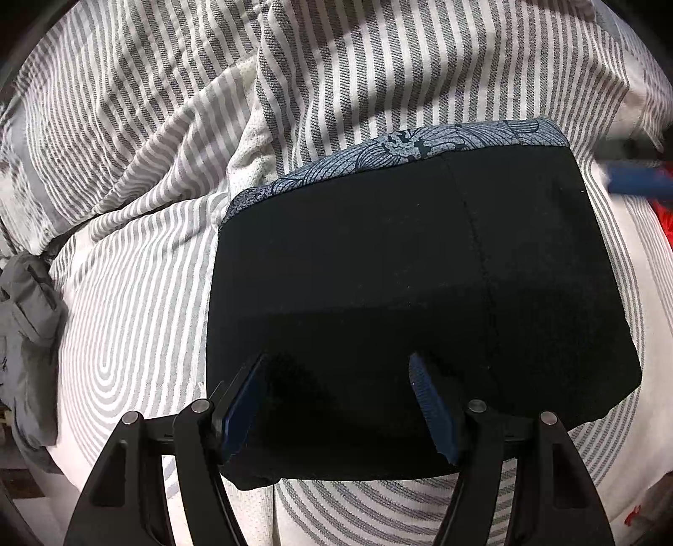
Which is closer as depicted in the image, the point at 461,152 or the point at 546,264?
the point at 546,264

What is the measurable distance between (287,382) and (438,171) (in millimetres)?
137

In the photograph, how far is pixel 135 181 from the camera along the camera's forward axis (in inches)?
8.47

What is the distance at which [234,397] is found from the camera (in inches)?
2.99

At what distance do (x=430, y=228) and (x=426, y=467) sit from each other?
0.374 ft

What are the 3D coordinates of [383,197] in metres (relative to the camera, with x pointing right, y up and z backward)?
(0.025, 0.046, -0.131)

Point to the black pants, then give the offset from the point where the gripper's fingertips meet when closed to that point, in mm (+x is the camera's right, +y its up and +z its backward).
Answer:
(412, 269), offset (36, 41, 13)

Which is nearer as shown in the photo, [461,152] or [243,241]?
[461,152]

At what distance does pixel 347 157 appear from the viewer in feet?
0.477

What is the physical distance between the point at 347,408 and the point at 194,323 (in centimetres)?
16.4

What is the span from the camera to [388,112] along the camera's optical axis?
0.554ft

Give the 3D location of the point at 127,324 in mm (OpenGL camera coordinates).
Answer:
(-220, -44, -202)

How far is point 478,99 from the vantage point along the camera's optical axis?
0.484 feet

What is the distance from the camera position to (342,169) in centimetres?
14.4

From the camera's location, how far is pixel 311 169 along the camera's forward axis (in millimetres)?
152

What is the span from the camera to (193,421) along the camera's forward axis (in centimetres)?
6.1

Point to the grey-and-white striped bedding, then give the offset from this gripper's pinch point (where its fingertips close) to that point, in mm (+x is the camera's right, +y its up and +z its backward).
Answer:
[336,71], offset (0, 196, -17)

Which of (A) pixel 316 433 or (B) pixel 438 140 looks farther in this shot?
(B) pixel 438 140

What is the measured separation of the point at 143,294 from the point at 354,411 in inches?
9.43

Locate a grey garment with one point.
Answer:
[25, 331]
